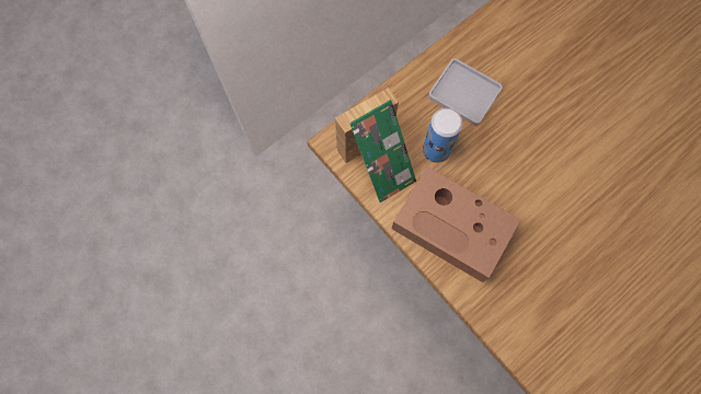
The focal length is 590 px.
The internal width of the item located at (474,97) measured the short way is 9.1 centimeters.
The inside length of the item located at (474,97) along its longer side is 10.6 centimeters.
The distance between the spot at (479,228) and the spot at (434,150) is 15.9 centimeters.
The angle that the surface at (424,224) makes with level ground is 0°.
